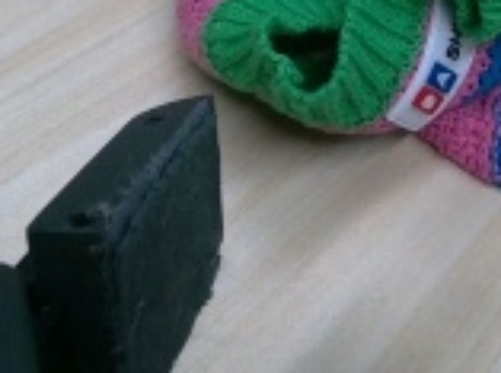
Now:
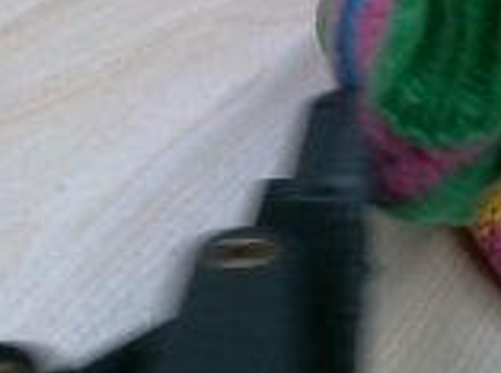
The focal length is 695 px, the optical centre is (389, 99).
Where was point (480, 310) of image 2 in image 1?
hidden
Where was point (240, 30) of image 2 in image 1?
out of view
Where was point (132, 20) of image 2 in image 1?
out of view
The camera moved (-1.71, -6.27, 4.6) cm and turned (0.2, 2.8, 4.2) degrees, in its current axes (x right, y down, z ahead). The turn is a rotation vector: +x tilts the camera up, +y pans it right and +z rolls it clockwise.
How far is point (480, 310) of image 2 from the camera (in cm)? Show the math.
Same point in image 1: hidden, so can't triangulate
Estimated depth ~ 16.1 cm
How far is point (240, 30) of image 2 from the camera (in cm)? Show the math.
Same point in image 1: out of view, so can't triangulate
Estimated depth ~ 20.2 cm
